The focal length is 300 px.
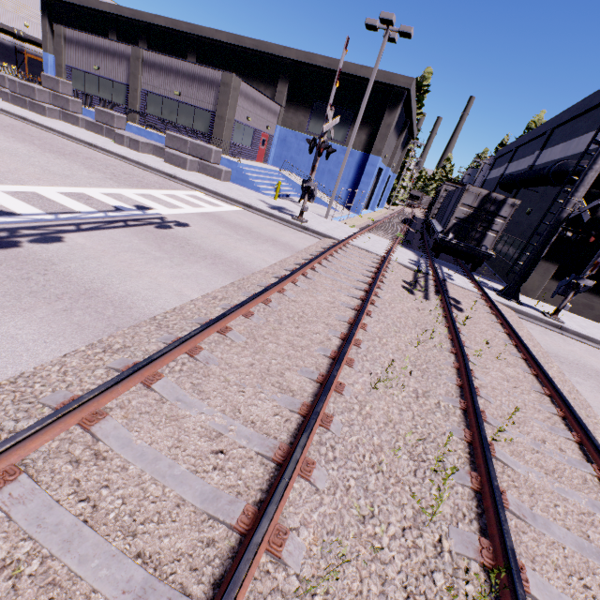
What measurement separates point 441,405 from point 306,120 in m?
28.6

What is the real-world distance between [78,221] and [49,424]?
700cm

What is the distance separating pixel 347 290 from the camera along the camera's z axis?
8.77 metres

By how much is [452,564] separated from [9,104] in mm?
35406

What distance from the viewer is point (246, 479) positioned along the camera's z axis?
2963mm

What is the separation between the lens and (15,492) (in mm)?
2277

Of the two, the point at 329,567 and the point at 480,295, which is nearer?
the point at 329,567

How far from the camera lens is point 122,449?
285 cm

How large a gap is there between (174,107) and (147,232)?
767 inches

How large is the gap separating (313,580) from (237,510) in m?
0.80

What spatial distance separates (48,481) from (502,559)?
164 inches

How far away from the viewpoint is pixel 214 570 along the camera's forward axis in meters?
2.27

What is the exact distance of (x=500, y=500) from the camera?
3.38 meters

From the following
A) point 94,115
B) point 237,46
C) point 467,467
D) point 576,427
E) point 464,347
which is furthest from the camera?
point 237,46

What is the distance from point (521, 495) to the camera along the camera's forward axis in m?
3.88

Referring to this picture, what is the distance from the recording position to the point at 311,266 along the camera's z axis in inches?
369

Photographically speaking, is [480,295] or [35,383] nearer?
[35,383]

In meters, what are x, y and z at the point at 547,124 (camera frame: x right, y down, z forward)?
(18.78, -13.31, 22.72)

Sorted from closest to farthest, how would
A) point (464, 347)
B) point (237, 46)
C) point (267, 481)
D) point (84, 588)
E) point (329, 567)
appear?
point (84, 588) < point (329, 567) < point (267, 481) < point (464, 347) < point (237, 46)

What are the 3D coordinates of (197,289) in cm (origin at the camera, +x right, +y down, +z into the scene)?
(-222, -23, 649)

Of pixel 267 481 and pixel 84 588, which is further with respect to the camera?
pixel 267 481

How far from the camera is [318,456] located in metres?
3.43

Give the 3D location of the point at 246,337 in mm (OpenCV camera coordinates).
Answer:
(-924, 635, 5145)
